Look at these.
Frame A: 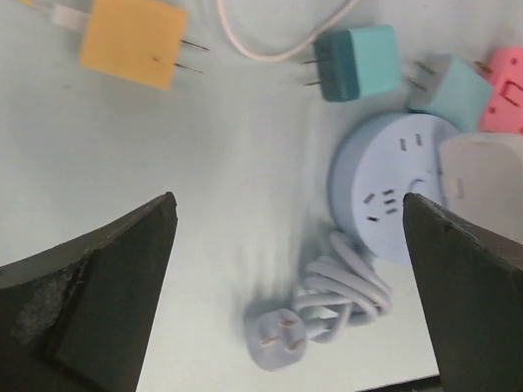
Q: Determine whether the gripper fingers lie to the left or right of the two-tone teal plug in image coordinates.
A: Left
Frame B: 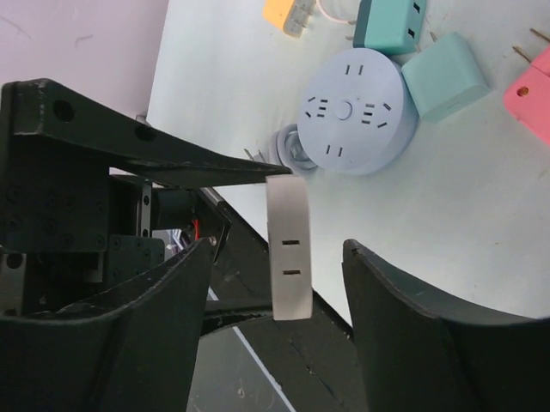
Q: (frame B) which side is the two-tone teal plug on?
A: Right
